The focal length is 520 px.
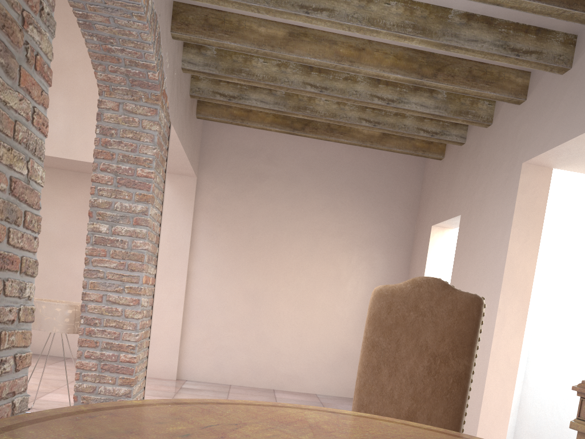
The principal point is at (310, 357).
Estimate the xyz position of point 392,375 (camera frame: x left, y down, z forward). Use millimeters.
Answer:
(-338, 74, 2130)

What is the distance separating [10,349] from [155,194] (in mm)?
2235

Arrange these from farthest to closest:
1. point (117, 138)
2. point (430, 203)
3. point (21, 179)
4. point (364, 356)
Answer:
point (430, 203) > point (117, 138) > point (364, 356) > point (21, 179)

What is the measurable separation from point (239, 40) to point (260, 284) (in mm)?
2758

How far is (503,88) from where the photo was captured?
3.71 meters

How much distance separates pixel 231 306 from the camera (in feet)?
19.3

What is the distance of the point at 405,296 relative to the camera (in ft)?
6.99

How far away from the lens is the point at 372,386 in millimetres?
2182

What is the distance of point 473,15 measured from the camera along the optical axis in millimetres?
3105

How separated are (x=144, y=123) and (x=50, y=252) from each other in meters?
3.52

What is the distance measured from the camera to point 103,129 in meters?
3.38

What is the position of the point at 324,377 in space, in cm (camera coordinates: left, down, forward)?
(-17, 23, 612)

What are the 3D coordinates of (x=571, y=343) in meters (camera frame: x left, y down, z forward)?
(-3.84, -0.21, 7.62)

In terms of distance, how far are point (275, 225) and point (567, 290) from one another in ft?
15.7

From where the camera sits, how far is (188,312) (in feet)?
19.2

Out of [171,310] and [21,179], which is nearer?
[21,179]

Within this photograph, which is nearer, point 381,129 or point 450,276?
point 381,129

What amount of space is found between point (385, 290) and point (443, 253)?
359cm

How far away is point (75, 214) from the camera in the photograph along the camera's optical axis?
20.4 feet

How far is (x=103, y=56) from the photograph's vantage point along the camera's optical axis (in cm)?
311

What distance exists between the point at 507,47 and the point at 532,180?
0.92 m

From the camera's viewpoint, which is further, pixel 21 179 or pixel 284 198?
pixel 284 198

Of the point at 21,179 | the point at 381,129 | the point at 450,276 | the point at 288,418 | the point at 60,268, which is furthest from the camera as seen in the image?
the point at 450,276
